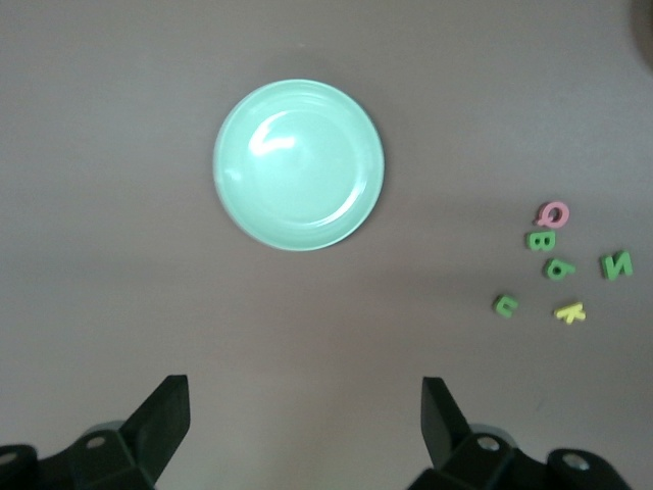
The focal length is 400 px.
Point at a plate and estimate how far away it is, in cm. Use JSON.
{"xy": [298, 155], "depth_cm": 48.8}
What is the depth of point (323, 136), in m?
0.481
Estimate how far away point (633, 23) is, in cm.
44.4
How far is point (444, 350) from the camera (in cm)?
53.8
